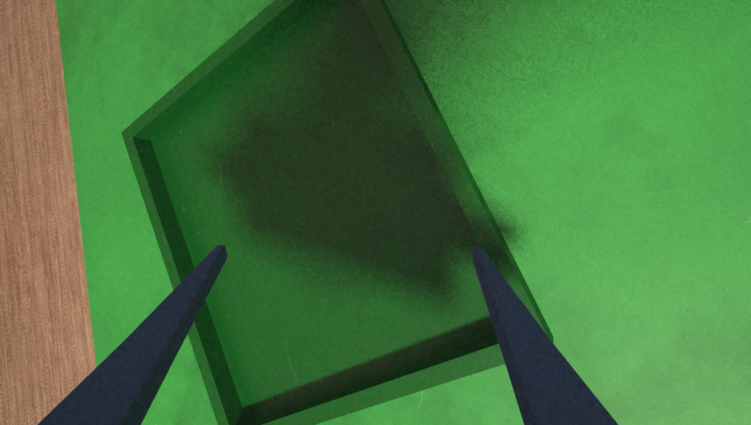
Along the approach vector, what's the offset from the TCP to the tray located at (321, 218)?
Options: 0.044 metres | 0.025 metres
0.044 metres

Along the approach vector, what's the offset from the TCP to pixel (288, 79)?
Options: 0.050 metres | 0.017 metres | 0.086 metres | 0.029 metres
0.086 metres

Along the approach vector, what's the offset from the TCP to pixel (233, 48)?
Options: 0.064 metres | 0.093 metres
0.093 metres

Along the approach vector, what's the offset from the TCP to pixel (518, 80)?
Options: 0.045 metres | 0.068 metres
0.045 metres

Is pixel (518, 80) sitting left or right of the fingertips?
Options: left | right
right

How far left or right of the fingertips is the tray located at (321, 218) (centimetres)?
1.6 centimetres left

